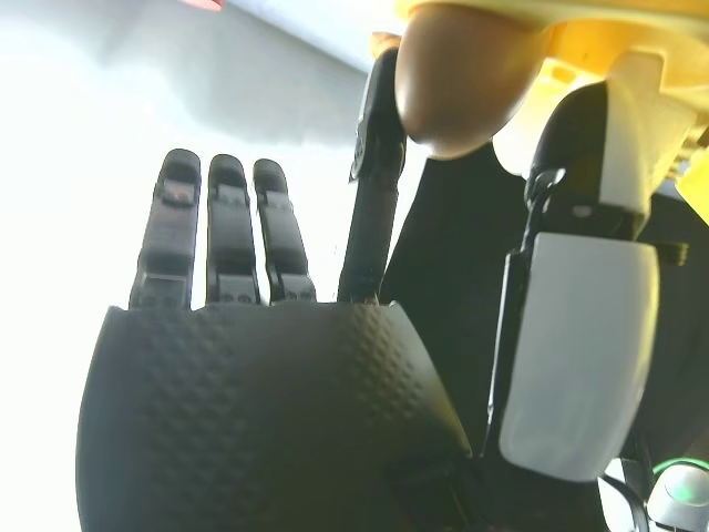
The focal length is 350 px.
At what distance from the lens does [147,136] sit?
25.1 cm

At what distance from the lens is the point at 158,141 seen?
10.10 inches

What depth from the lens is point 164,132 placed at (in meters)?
0.26
